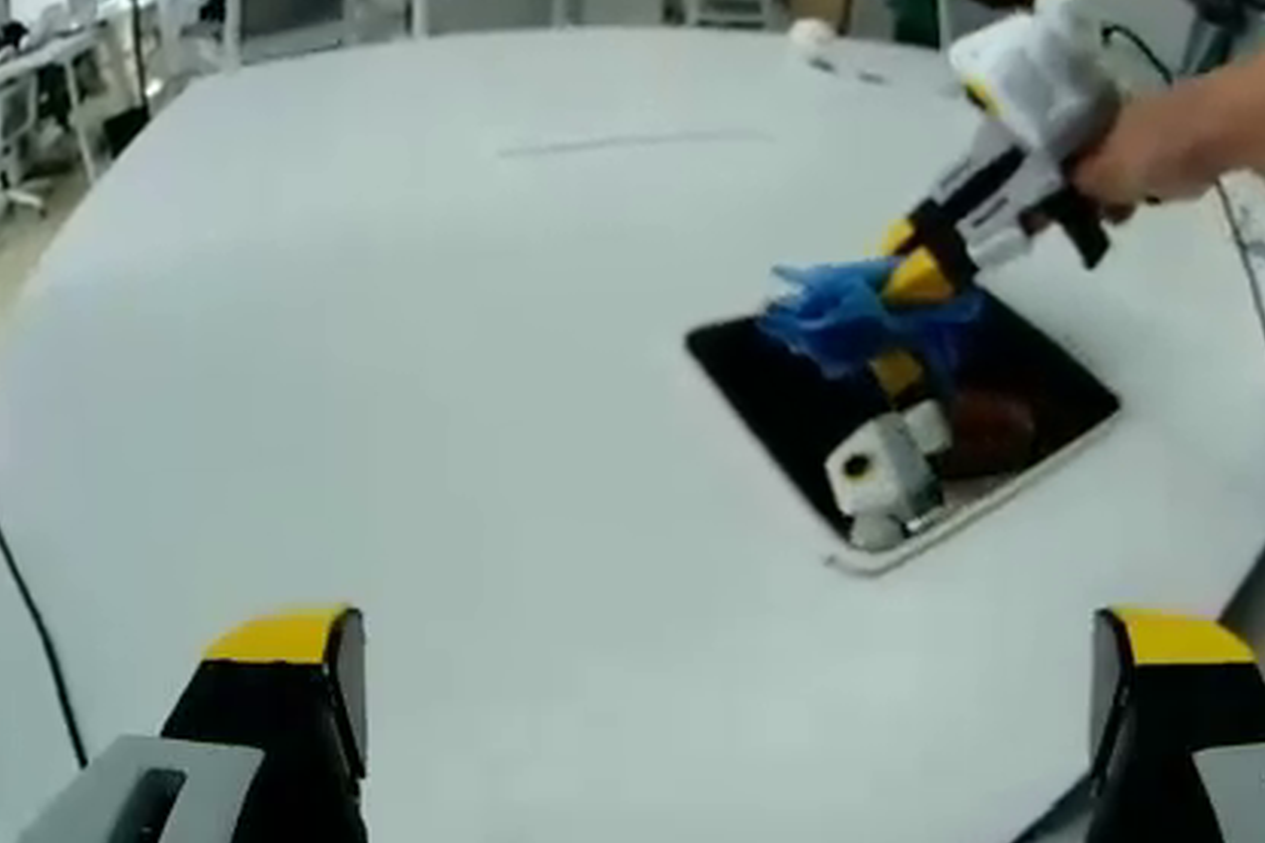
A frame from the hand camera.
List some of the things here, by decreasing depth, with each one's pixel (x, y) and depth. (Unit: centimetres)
1. blue glove: [837, 318]; 34.6 cm
2. brown object: [995, 433]; 30.6 cm
3. black tray: [798, 415]; 30.2 cm

